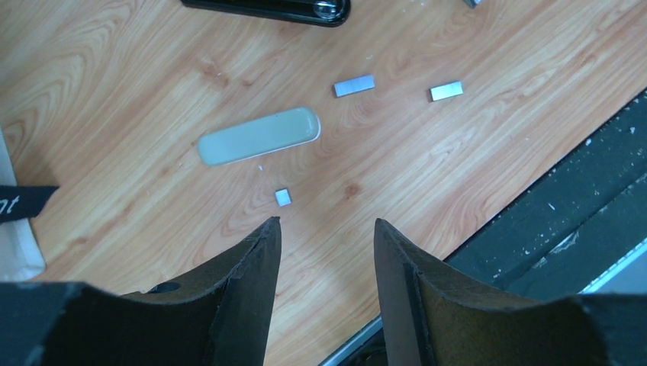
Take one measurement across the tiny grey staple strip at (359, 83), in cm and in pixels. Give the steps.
Physical size ≈ 3.7 cm
Opposite edges: (335, 90), (373, 80)
Size in the image = √((373 - 335)² + (90 - 80)²) = 39 px
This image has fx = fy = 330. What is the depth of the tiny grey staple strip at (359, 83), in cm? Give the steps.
Depth = focal length × physical size / size in the image = 330 × 3.7 / 39 = 31.3 cm
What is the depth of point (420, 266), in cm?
9.1
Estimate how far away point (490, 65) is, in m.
0.311
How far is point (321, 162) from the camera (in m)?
0.319
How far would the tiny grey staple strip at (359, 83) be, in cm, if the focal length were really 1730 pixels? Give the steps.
Depth = focal length × physical size / size in the image = 1730 × 3.7 / 39 = 164.1 cm
